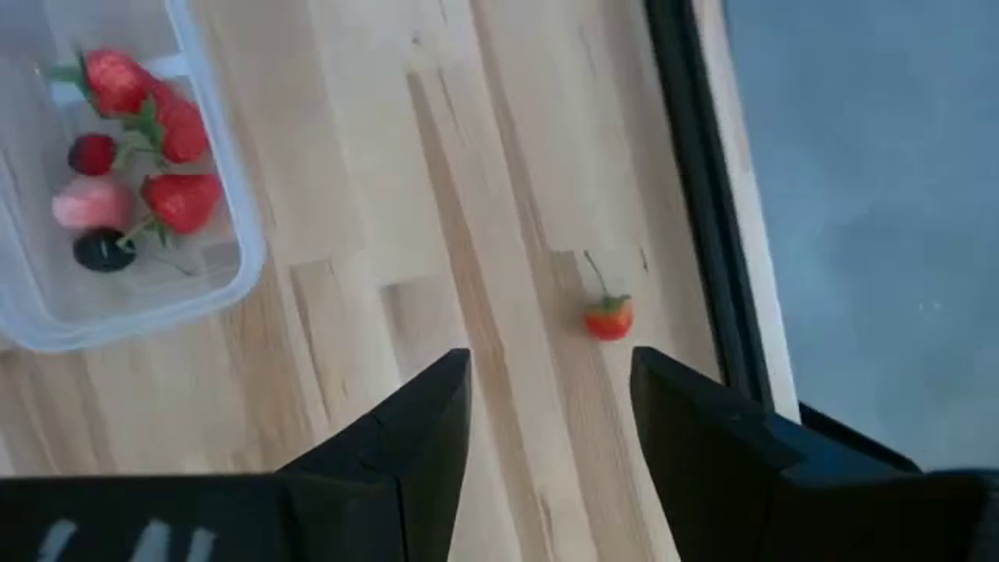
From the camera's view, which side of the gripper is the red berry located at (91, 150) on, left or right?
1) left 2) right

1)

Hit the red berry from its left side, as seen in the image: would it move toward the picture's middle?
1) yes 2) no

1)

